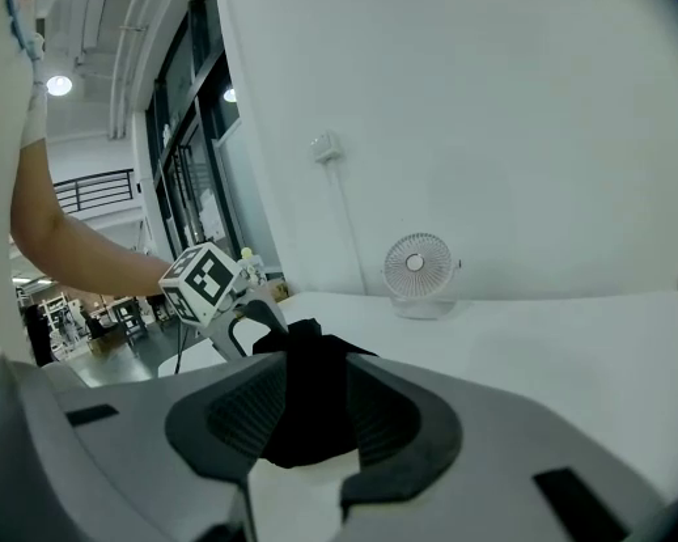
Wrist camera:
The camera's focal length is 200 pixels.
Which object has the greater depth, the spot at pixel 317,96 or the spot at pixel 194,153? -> the spot at pixel 194,153
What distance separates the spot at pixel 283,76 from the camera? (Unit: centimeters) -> about 53.9 centimetres
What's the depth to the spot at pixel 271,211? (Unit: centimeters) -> about 78.4 centimetres
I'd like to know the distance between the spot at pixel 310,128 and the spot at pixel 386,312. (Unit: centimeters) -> about 63.1 centimetres
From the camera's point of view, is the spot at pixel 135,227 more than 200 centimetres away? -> yep
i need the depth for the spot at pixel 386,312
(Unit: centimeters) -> about 49.3 centimetres
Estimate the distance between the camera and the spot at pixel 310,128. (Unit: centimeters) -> about 57.9 centimetres
